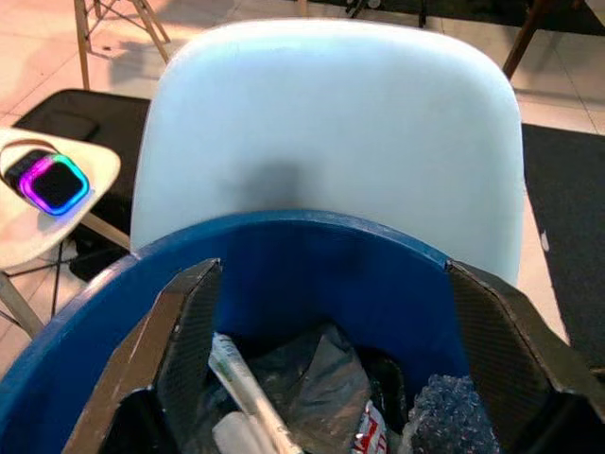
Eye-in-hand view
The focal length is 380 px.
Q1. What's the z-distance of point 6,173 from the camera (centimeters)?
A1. 59.3 centimeters

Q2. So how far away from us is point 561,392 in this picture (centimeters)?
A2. 6.4 centimeters

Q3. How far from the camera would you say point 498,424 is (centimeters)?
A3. 8.2 centimeters

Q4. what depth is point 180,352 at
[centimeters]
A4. 7.6 centimeters

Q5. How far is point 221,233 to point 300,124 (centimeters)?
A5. 9.5 centimeters

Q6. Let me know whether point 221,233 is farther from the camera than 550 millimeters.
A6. nope

